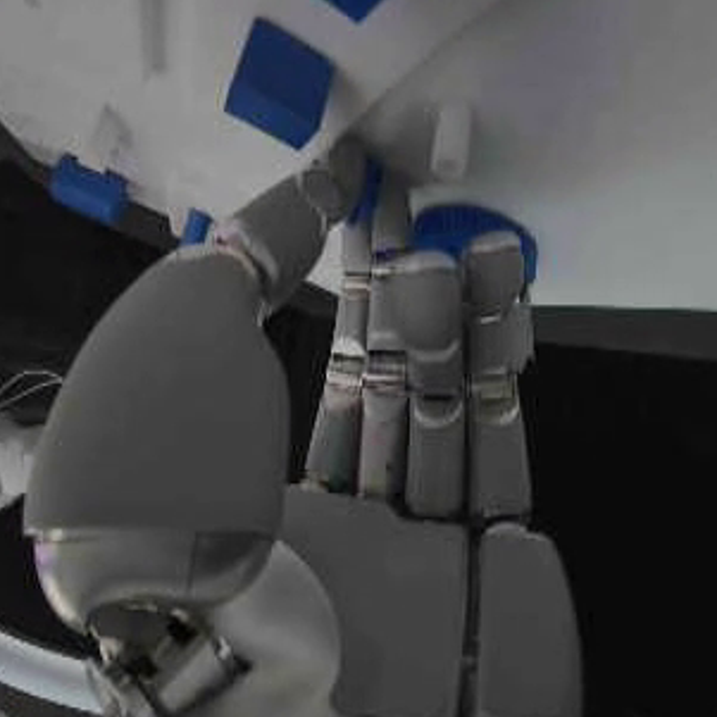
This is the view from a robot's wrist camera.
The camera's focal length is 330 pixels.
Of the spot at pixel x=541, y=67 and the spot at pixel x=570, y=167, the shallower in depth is the spot at pixel x=541, y=67.
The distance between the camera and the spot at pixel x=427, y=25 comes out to 4.7cm.
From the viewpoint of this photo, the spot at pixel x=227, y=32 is 5.7cm away.
